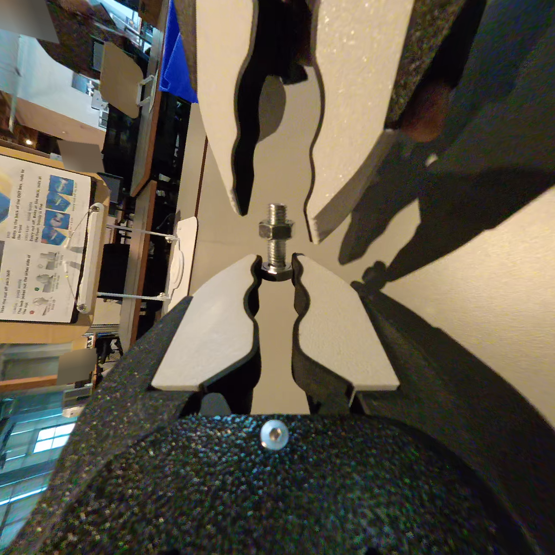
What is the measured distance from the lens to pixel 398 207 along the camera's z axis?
15.2 centimetres

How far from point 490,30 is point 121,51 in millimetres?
2133

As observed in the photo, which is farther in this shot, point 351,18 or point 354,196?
point 354,196

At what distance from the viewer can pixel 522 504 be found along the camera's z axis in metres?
0.097

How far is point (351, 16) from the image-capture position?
0.064 m

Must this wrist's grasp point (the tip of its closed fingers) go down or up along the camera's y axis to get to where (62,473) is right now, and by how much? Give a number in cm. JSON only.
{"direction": "down", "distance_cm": 4.9}

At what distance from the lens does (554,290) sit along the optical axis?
9.7 cm

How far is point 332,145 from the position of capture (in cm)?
8.2

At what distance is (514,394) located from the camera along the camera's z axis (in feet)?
0.337

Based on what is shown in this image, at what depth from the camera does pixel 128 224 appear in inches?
151.74

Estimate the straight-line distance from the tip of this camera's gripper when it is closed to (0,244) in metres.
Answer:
0.549

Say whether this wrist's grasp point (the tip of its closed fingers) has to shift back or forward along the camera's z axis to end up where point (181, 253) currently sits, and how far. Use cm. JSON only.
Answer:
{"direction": "forward", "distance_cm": 35.8}

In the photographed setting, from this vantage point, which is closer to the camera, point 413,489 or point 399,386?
point 413,489

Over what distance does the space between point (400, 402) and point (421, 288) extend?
0.096 metres

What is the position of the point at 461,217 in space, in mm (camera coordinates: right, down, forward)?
(99, -32, 125)

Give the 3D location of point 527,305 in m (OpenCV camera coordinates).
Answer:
(0.110, 0.012, 0.103)

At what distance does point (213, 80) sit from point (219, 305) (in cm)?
9.1

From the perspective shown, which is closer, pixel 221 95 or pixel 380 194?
pixel 221 95

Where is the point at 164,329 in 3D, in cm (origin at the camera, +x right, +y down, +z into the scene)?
(-3.9, 1.8, 8.0)

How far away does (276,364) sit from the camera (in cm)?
23.1

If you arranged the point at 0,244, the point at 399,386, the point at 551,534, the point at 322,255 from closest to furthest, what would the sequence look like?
the point at 399,386, the point at 551,534, the point at 322,255, the point at 0,244

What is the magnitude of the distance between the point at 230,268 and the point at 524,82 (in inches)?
6.57

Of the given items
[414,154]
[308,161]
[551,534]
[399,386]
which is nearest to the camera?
[399,386]

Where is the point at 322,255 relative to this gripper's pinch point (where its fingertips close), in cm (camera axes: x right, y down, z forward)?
(3.9, -1.0, 5.5)

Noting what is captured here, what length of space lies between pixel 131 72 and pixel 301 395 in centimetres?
217.4

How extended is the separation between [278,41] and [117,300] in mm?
2721

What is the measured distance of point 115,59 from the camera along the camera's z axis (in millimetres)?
1425
